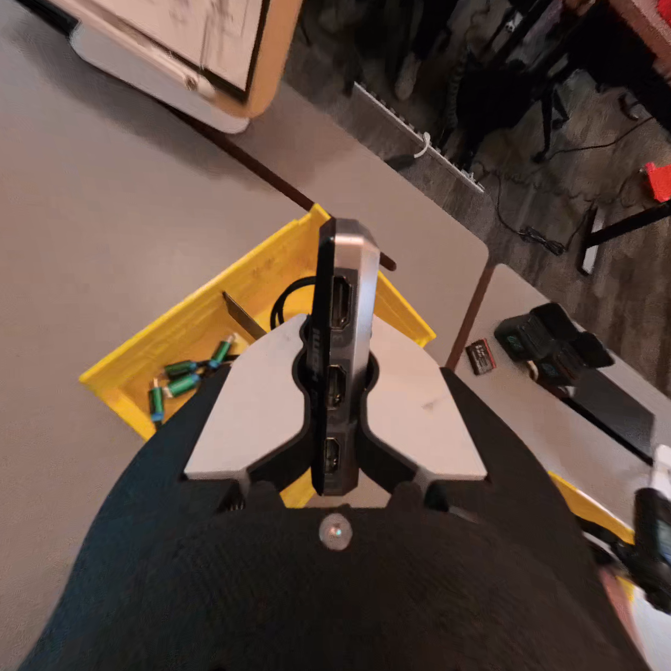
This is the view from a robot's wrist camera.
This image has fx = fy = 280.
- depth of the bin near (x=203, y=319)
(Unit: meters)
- about 0.309m
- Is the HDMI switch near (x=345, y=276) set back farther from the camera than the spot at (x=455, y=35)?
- no
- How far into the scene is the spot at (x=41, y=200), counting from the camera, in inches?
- about 12.7in
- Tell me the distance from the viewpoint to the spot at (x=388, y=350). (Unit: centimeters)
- about 10.2cm
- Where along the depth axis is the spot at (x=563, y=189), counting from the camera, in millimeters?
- about 1871mm
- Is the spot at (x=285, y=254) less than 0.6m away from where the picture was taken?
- yes
